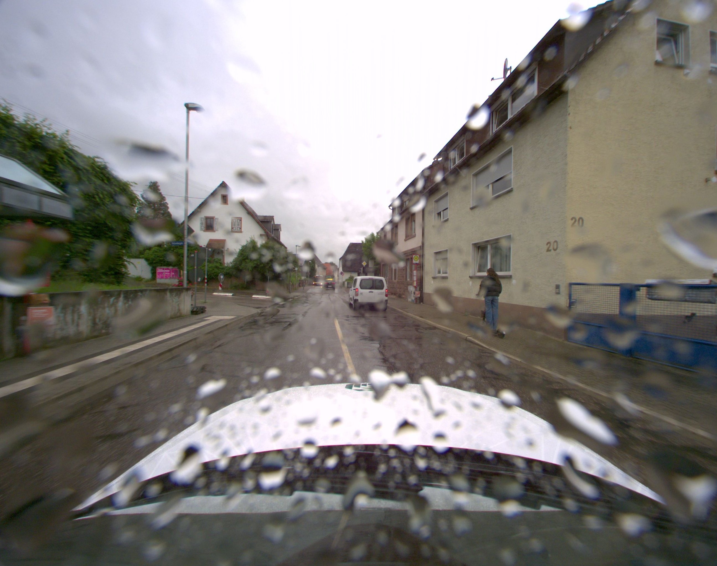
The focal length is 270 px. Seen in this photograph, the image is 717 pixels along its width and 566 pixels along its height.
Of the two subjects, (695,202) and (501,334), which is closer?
(501,334)

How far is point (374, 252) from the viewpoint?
163 feet

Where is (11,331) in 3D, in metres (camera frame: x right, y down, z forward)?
(-6.01, 0.84, 4.58)

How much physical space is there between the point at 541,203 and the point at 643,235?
2.71 metres

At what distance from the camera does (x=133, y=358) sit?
4924 millimetres

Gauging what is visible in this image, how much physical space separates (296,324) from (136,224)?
687 cm

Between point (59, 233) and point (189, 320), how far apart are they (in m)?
3.96

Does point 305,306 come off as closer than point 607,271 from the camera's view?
No

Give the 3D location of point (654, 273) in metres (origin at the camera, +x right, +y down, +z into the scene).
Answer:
(7.97, -0.22, 7.36)

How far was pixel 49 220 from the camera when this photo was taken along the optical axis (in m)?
4.20

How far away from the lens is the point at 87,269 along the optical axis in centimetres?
826

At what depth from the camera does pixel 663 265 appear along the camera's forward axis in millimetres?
7424

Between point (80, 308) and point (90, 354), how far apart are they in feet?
5.47

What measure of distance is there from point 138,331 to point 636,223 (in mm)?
13738

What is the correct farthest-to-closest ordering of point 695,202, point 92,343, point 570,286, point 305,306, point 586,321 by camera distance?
point 305,306, point 695,202, point 570,286, point 586,321, point 92,343

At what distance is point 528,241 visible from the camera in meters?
8.20

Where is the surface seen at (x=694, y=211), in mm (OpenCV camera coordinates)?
(9307, -1951, 7548)

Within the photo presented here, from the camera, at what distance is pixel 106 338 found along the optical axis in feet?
20.3

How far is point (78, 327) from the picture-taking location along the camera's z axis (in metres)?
5.79

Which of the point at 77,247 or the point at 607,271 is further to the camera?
the point at 77,247

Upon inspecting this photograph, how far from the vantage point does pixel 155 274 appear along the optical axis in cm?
2667

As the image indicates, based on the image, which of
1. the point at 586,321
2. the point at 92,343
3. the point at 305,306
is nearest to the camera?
the point at 92,343

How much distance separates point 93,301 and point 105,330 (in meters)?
0.81
